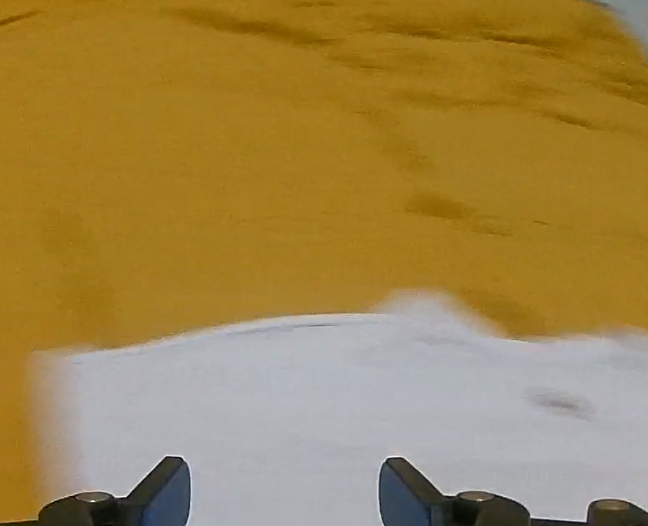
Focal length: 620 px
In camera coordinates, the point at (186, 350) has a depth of 11.8 inches.
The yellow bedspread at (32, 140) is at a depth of 17.6 inches.
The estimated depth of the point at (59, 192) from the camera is 15.6 inches.
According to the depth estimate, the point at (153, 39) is 28.3 inches from the camera.
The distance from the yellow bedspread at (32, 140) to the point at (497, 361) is 15.0 inches.
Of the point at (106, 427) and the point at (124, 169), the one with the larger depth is the point at (124, 169).
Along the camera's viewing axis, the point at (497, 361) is 14.0 inches out.
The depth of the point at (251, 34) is 31.9 inches.
